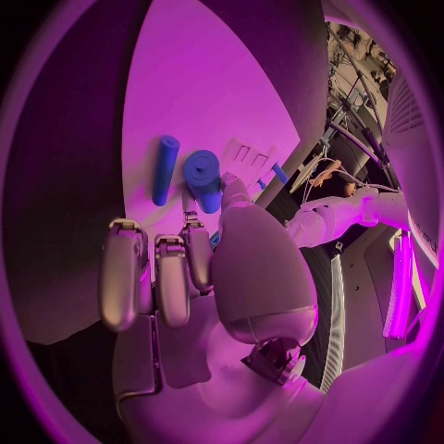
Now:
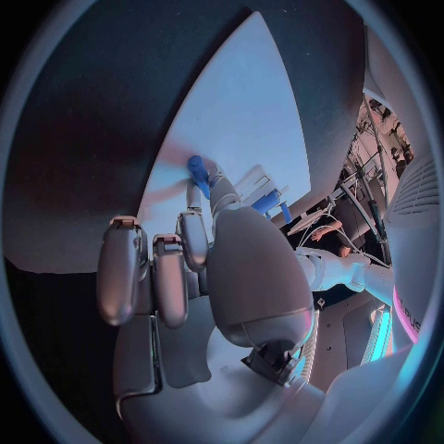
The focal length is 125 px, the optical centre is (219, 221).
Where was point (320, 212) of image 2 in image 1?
[316, 158]
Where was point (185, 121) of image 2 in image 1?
[133, 135]
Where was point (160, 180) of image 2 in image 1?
[136, 202]
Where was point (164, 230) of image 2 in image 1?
hidden
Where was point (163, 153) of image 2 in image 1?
[126, 176]
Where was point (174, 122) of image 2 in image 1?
[123, 142]
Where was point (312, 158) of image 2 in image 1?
[291, 106]
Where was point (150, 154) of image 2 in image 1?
[115, 184]
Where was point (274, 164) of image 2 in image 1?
[250, 129]
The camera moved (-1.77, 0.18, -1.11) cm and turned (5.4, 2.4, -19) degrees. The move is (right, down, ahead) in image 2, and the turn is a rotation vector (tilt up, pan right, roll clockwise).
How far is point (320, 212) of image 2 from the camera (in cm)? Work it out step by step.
Match in image 1: (316, 158)
Lens distortion: too large to triangulate
Depth ≈ 124.7 cm
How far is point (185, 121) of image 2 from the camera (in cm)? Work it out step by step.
Match in image 1: (133, 135)
Lens distortion: too large to triangulate
Depth ≈ 7.6 cm
